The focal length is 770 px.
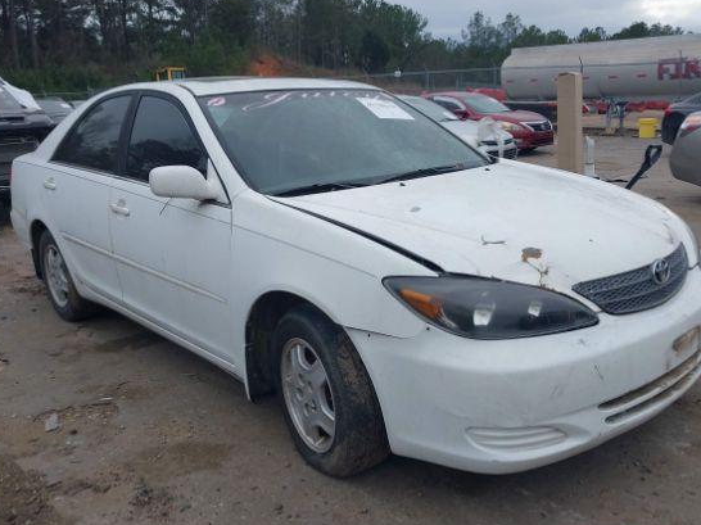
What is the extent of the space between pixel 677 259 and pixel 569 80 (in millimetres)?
4244

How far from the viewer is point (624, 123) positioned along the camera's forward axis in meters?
26.2

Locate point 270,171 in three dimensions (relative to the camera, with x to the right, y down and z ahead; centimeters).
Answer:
(-38, -43, 365)

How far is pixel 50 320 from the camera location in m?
5.75

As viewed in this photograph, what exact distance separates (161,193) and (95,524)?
1.46 m

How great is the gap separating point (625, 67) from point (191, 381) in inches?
1012

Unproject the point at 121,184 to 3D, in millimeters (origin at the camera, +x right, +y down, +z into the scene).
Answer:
(-1304, -446, 4422)

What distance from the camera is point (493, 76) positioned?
3547cm

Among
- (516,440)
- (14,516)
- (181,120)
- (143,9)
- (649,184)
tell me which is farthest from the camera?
(143,9)

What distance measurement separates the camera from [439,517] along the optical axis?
292cm

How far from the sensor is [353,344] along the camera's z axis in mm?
2918

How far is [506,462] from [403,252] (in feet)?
2.73

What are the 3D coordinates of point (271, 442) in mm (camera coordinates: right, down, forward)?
(-372, 847, 3623)

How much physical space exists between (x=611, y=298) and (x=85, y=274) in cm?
344

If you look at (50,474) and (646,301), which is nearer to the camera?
(646,301)

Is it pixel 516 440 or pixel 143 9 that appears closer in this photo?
pixel 516 440

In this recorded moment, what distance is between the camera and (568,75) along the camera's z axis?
7.01 m

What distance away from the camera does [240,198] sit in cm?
350

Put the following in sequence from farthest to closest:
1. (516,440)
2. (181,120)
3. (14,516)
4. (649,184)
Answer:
(649,184) → (181,120) → (14,516) → (516,440)

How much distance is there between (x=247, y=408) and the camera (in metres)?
4.01

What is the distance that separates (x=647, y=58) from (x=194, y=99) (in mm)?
25614

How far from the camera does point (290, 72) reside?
5867 cm

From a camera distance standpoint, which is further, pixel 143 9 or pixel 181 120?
pixel 143 9
